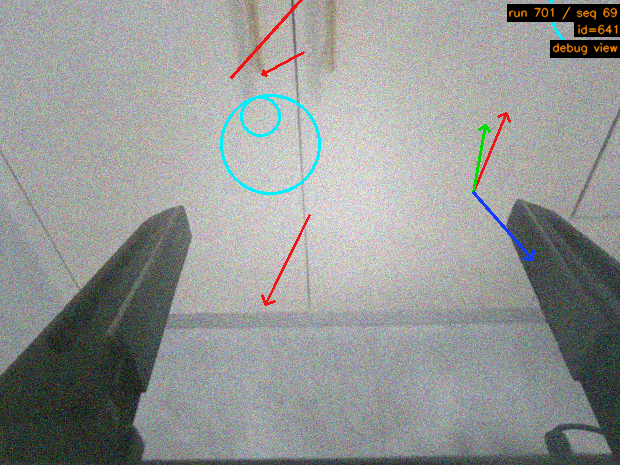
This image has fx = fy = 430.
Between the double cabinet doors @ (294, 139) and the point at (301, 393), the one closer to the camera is the double cabinet doors @ (294, 139).
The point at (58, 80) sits 490 mm from the camera.
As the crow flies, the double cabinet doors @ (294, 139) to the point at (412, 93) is 154 mm.
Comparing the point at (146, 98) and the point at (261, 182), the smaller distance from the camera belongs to the point at (146, 98).
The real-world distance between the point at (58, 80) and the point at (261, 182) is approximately 262 mm.
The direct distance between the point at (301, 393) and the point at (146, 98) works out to 542 mm.
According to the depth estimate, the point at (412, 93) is 506 mm from the camera.
